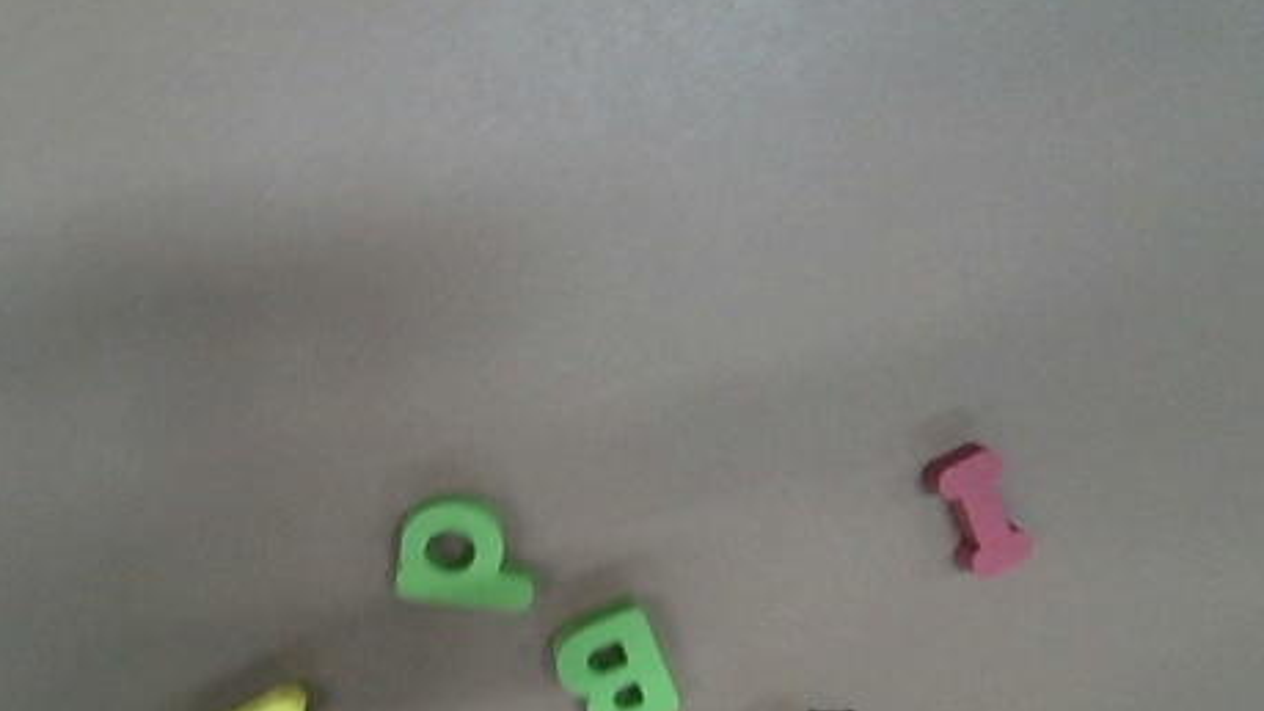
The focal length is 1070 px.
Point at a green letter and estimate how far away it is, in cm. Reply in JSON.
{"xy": [607, 654], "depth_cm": 26.0}
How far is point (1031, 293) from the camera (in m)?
0.26
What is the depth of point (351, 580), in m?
0.25
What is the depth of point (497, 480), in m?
0.25
